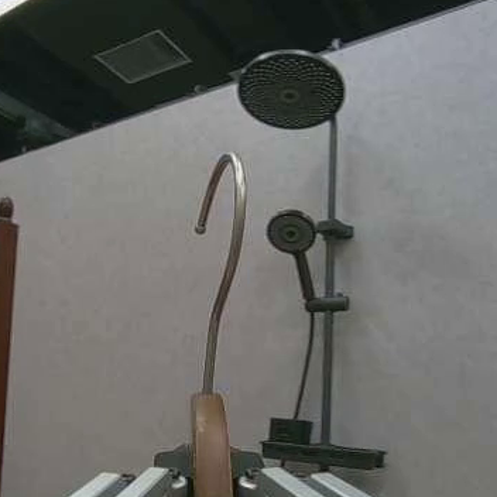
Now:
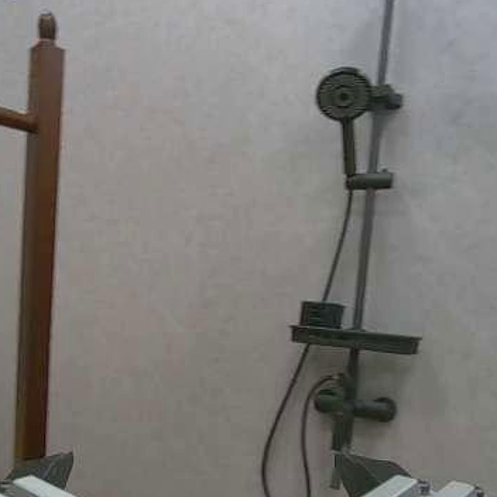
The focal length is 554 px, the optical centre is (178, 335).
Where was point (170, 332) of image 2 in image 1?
[160, 447]
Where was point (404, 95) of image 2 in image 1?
[354, 226]
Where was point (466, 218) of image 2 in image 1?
[419, 335]
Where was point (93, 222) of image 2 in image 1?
[93, 344]
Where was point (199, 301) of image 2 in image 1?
[186, 417]
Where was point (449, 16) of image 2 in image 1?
[386, 158]
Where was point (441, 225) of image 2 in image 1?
[396, 342]
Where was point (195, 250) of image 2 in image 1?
[181, 369]
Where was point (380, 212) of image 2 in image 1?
[340, 332]
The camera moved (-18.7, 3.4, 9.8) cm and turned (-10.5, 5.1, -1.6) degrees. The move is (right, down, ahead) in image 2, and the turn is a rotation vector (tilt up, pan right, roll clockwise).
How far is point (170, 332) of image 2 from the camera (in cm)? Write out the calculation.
In image 1: (160, 447)
Lens distortion: small
Without the rotation = (160, 447) rotated by (10.5, -5.1, 1.6) degrees = (109, 343)
Shift in x = 109 - 170 = -61 px
Pixels from centre = 109 - 178 = -69 px
Depth = (focal length × move right - pixels from centre × move ahead) / shift = (554 × (-18.7) - (-69) × 9.8) / (-61) = (-10359.8 - (-676.2)) / (-61) = -9683.6 / (-61) = 158.7 cm
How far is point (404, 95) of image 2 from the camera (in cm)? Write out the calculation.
In image 1: (354, 226)
Lens distortion: small
Without the rotation = (354, 226) rotated by (10.5, -5.1, 1.6) degrees = (313, 124)
Shift in x = 313 - 404 = -91 px
Pixels from centre = 313 - 178 = 135 px
Depth = (focal length × move right - pixels from centre × move ahead) / shift = (554 × (-18.7) - 135 × 9.8) / (-91) = (-10359.8 - 1323) / (-91) = -11682.8 / (-91) = 128.4 cm
